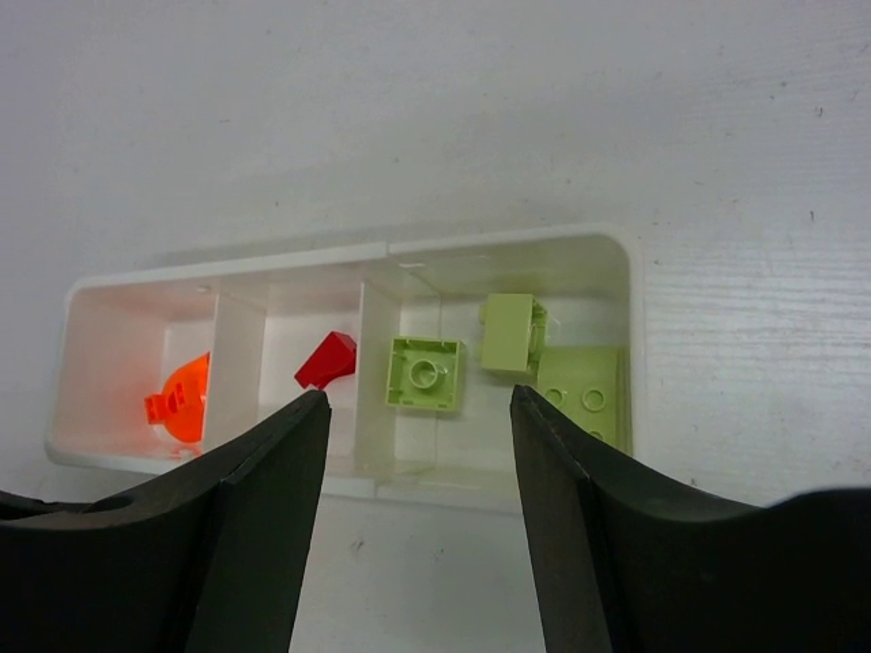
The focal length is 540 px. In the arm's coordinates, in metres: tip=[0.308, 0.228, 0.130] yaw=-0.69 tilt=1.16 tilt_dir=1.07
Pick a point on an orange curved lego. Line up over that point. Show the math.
Orange curved lego: pixel (177, 408)
Spot straight below the gripper: (521, 424)
Offset right in the image ~ -0.195 m
Offset up in the image ~ 0.014 m
Image right, in the arm's axes = (cos(yaw), sin(yaw)) = (cos(-0.69), sin(-0.69)) = (0.771, -0.637)
Image up, in the arm's axes = (-sin(yaw), cos(yaw)) = (0.637, 0.771)
Move = offset right * image right + offset up * image up = -0.195 * (0.771, -0.637) + 0.014 * (0.637, 0.771) = (-0.141, 0.135) m
Goal = tip + move = (0.308, 0.228) + (-0.141, 0.135) = (0.167, 0.363) m
Distance to move = sqrt((-0.141)**2 + 0.135**2) = 0.195 m
Already lined up (within 0.02 m)? 0.195 >= 0.02, so no
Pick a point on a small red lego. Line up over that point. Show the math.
Small red lego: pixel (334, 359)
Spot straight below the gripper: (521, 424)
Offset right in the image ~ -0.087 m
Offset up in the image ~ 0.033 m
Image right, in the arm's axes = (cos(yaw), sin(yaw)) = (cos(-0.69), sin(-0.69)) = (0.771, -0.637)
Image up, in the arm's axes = (-sin(yaw), cos(yaw)) = (0.637, 0.771)
Move = offset right * image right + offset up * image up = -0.087 * (0.771, -0.637) + 0.033 * (0.637, 0.771) = (-0.046, 0.081) m
Goal = tip + move = (0.308, 0.228) + (-0.046, 0.081) = (0.262, 0.309) m
Distance to move = sqrt((-0.046)**2 + 0.081**2) = 0.093 m
Already lined up (within 0.02 m)? 0.093 >= 0.02, so no
